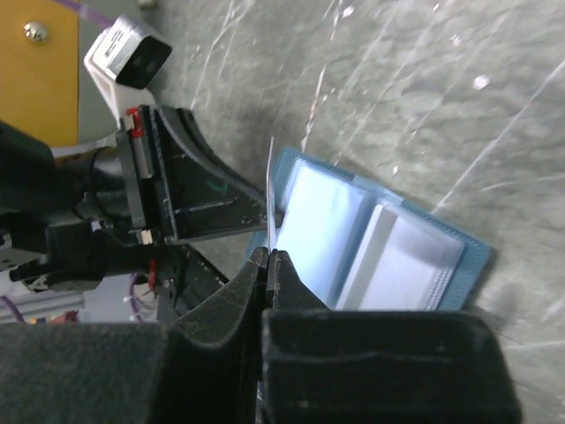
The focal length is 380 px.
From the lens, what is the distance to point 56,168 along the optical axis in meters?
0.28

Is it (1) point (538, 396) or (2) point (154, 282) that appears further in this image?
(2) point (154, 282)

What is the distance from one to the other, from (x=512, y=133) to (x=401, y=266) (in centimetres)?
9.3

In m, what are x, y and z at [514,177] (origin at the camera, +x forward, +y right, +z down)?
(0.194, 0.119, -0.018)

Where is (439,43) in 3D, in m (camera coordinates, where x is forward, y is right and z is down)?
(0.220, 0.091, -0.098)

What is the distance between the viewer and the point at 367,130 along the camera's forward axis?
25.8 cm

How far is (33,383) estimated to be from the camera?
0.03 m

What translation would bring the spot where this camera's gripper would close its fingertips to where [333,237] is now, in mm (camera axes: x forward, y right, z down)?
(108, 38, -1)

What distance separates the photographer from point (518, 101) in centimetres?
19.1

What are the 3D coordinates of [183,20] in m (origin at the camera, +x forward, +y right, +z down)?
(0.436, -0.113, -0.219)

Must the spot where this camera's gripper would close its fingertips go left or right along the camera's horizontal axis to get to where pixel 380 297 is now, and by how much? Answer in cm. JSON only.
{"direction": "right", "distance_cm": 6.5}

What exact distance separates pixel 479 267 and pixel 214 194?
18.1 cm

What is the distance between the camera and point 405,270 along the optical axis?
225 millimetres

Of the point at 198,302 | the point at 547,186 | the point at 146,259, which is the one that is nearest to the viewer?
the point at 547,186

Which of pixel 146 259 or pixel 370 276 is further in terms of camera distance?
pixel 146 259

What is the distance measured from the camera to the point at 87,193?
289mm

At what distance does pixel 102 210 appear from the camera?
293 mm

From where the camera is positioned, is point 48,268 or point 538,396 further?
point 48,268

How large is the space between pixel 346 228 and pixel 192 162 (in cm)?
12.1

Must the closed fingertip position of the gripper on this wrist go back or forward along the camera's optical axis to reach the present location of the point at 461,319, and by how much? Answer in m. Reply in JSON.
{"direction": "back", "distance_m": 0.115}

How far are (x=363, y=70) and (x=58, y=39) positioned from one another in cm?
33.4

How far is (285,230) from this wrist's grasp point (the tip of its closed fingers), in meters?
0.14

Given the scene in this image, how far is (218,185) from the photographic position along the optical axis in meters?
0.28

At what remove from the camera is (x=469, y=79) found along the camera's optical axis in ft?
0.68

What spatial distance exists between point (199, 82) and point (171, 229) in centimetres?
20.7

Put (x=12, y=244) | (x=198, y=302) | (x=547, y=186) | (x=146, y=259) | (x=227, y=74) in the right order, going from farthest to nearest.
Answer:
(x=146, y=259)
(x=198, y=302)
(x=227, y=74)
(x=12, y=244)
(x=547, y=186)

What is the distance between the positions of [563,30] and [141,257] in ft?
1.52
